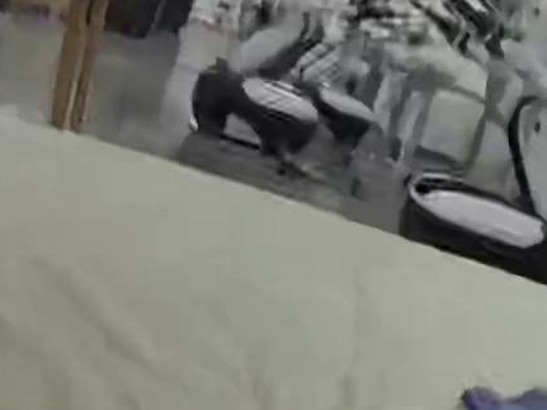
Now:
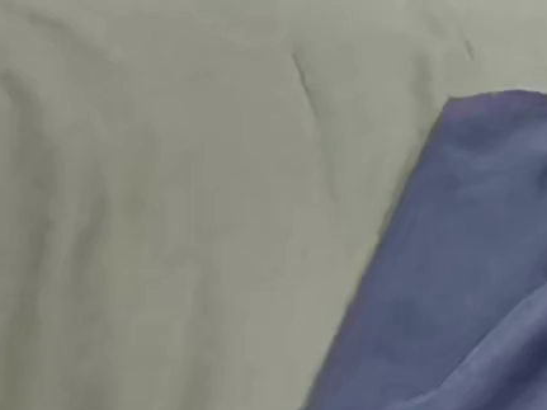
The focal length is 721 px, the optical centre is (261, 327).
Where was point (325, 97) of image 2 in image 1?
[269, 403]
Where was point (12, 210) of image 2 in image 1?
out of view
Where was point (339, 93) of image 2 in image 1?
[280, 401]
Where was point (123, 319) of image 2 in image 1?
out of view
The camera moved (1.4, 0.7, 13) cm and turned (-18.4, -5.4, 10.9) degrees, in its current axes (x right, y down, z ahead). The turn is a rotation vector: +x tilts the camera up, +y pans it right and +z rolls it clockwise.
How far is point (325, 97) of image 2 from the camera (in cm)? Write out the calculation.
Same point in image 1: (269, 403)
Lens distortion: too large to triangulate
Depth: about 37.0 cm
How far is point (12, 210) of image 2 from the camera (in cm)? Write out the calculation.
Same point in image 1: out of view, so can't triangulate
Depth: about 26.4 cm
